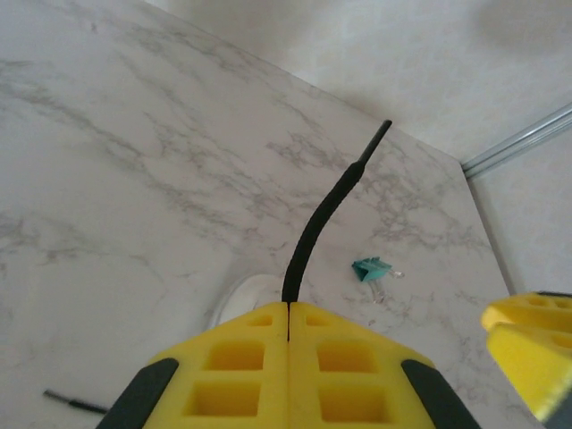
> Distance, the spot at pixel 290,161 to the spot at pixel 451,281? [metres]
0.345
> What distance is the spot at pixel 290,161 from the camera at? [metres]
0.473
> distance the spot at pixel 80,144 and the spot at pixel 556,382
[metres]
0.370
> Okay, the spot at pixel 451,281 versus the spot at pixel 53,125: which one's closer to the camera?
spot at pixel 53,125
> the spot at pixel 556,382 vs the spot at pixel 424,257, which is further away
spot at pixel 424,257
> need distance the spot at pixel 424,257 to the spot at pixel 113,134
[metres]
0.474
